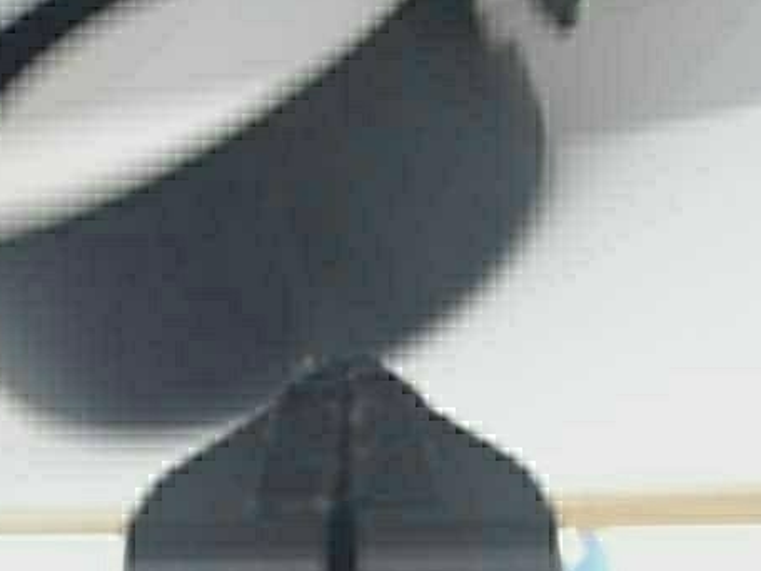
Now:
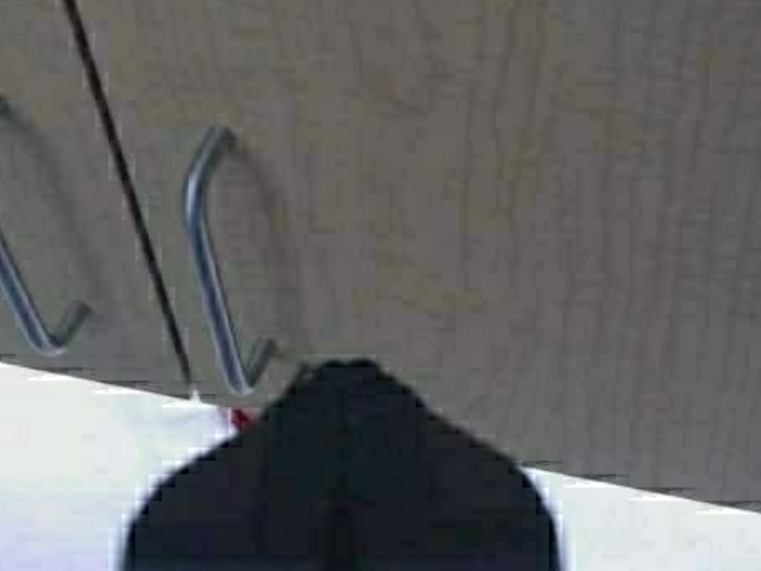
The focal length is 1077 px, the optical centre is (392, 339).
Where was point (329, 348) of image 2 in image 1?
hidden
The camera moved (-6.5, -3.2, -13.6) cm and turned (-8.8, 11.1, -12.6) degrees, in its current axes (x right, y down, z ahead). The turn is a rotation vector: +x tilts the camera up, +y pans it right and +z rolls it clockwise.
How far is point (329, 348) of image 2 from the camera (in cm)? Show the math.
Same point in image 1: hidden, so can't triangulate
Depth: about 43.1 cm
